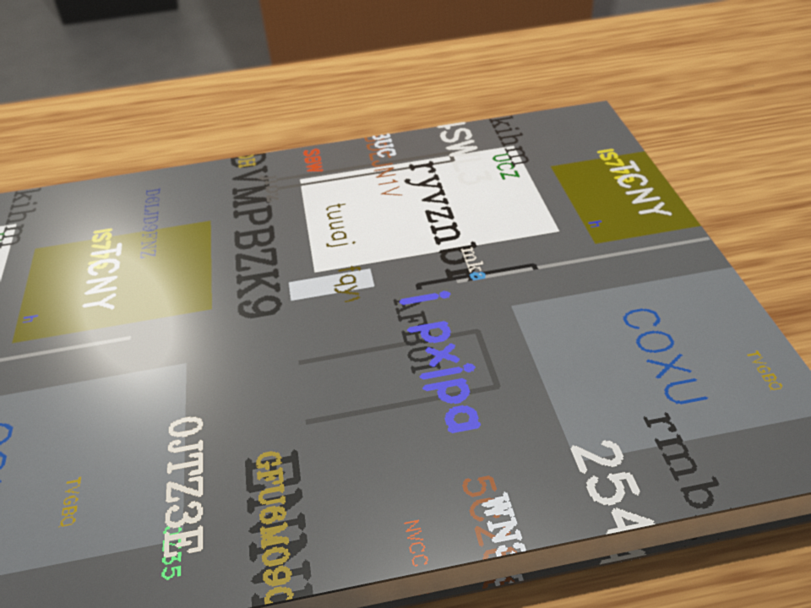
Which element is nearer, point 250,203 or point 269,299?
point 269,299

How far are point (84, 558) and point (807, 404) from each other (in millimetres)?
156

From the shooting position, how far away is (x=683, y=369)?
0.184 m

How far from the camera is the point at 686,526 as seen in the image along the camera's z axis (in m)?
0.163

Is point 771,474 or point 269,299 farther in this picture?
point 269,299

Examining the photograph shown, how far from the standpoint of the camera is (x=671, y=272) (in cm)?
20.9

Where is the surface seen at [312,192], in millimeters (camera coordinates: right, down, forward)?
(-29, -34, 245)

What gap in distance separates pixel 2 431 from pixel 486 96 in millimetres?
208

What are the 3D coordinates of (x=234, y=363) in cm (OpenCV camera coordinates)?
(-4.2, 1.5, 19.5)

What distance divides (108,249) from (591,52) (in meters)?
0.211

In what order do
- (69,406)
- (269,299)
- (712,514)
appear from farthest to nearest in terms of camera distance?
(269,299), (69,406), (712,514)

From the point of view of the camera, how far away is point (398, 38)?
119.9 cm

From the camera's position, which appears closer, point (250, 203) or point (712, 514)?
point (712, 514)

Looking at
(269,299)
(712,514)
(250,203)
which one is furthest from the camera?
(250,203)

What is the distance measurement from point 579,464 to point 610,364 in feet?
0.099

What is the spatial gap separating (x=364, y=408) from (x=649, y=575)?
0.070 metres

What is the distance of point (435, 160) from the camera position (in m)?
0.253

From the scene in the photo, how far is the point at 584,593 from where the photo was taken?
0.162 metres

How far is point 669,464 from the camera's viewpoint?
166 millimetres

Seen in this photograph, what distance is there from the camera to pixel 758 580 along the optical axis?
0.531 ft

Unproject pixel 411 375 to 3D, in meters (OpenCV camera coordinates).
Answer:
(0.002, 0.017, 0.188)

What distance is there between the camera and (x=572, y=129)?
0.858 feet

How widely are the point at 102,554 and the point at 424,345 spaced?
0.277 ft
